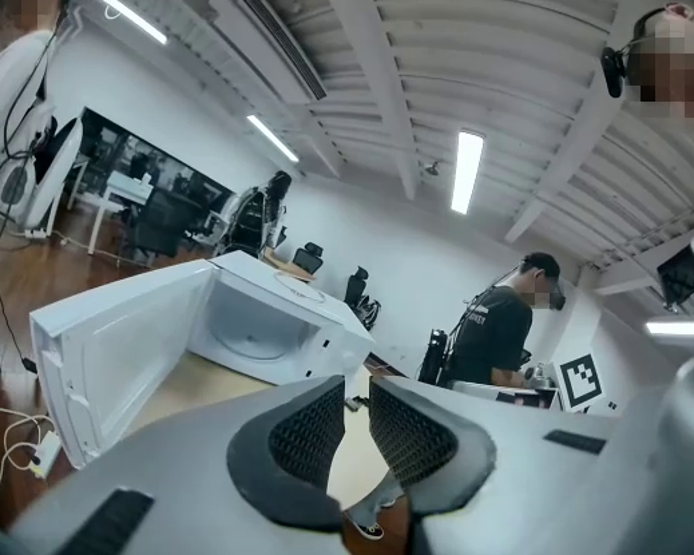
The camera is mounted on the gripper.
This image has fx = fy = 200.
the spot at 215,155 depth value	3.20 m.
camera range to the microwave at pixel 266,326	0.70 m.
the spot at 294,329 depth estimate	0.74 m.
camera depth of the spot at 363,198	3.69 m.
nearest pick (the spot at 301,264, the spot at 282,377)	The spot at 282,377.
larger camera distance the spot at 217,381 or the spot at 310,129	The spot at 310,129.
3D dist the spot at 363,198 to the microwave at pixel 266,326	3.49 m.
